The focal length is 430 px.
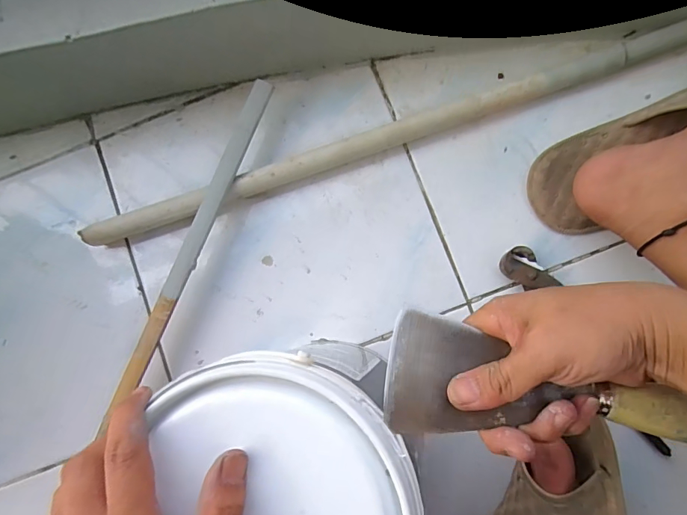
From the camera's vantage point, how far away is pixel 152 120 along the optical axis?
1.623 ft

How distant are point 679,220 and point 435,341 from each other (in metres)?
0.215

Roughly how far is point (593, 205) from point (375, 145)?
0.207 m

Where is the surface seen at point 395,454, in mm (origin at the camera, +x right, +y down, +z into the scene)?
(28, 103, 222)

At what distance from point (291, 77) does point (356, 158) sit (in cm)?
11.5

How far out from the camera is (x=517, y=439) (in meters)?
0.206

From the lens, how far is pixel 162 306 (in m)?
0.429

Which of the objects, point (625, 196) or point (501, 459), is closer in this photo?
point (625, 196)

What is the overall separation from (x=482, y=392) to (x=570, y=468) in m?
0.128

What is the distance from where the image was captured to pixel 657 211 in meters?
0.299

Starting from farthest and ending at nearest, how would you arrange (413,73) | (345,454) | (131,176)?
(131,176) → (413,73) → (345,454)

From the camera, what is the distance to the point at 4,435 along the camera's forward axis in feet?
1.598

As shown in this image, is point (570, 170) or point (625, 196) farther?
point (570, 170)

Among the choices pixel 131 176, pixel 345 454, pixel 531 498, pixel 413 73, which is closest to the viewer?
pixel 345 454

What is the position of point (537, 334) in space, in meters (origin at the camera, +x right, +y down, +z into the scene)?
(0.095, 0.038, 0.199)

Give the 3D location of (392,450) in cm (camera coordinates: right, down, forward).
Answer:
(2.6, 10.1, 22.2)

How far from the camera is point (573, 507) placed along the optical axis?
0.274m

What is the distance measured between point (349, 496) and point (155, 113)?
437 mm

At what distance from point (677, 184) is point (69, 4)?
0.516 m

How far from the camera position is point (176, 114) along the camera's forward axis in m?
0.487

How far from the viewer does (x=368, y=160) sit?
43.5cm

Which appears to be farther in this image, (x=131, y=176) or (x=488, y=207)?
(x=131, y=176)

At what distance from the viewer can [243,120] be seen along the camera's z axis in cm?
43.4
